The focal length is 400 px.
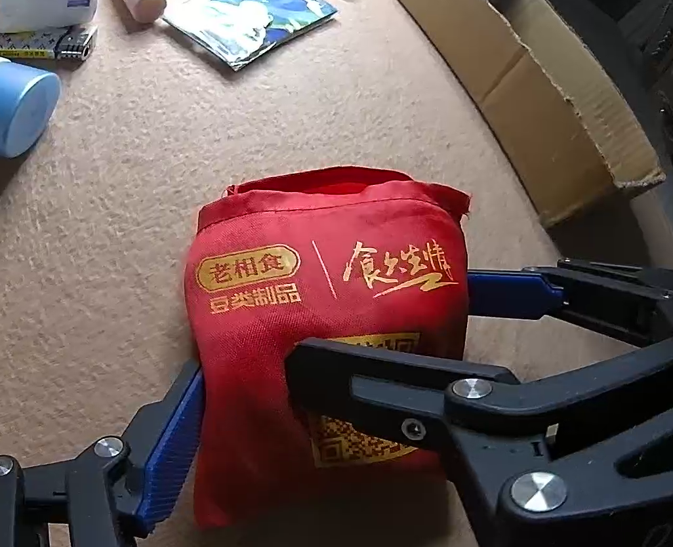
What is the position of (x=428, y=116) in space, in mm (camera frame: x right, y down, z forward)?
(57, -97, 233)

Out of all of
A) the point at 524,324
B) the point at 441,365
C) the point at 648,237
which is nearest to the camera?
the point at 441,365

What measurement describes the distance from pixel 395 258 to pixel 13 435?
5.51 inches

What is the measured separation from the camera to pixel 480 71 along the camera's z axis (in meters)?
0.247

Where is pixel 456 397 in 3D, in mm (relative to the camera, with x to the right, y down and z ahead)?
(21, 22, 67)

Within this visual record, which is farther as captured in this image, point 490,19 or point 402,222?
point 490,19

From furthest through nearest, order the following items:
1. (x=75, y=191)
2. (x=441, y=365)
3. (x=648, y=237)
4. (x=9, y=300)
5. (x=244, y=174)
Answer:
(x=648, y=237) → (x=244, y=174) → (x=75, y=191) → (x=9, y=300) → (x=441, y=365)

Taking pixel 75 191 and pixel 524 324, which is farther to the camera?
pixel 524 324

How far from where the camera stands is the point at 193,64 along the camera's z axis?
6.90 inches

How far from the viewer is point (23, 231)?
11.7 cm

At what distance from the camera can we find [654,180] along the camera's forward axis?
0.235 m

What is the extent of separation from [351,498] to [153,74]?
0.205m

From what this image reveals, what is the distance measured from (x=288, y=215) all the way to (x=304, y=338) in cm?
4.1

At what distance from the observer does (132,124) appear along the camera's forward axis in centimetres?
15.1

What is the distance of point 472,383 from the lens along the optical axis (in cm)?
7.1

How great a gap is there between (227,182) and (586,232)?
26.5cm

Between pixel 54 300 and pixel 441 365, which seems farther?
pixel 54 300

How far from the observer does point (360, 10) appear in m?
0.254

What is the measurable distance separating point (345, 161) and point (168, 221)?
8.9cm

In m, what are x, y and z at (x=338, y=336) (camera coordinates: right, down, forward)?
(0.000, 0.017, 0.107)

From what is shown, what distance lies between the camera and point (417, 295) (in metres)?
0.116

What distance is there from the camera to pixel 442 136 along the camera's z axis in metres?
0.231
